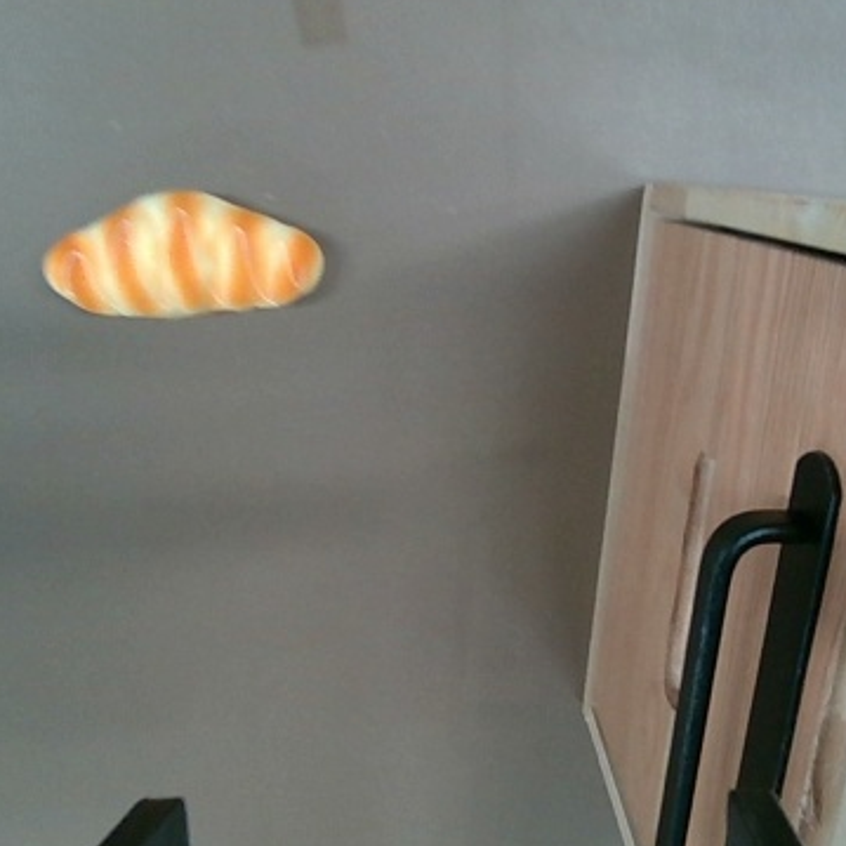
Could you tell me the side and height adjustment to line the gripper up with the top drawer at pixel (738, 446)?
0.098 meters right; 0.030 meters up

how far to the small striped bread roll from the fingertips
~0.365 meters

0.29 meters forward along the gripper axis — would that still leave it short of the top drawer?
no

